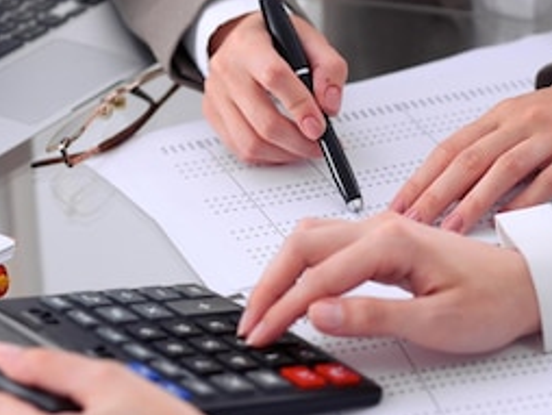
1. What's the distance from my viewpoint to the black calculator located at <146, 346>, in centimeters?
Roughly 116.7 centimeters from the viewpoint.
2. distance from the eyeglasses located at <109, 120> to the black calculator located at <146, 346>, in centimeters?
That's roughly 32.8 centimeters.
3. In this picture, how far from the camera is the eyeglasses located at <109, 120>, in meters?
Close to 1.479 meters.
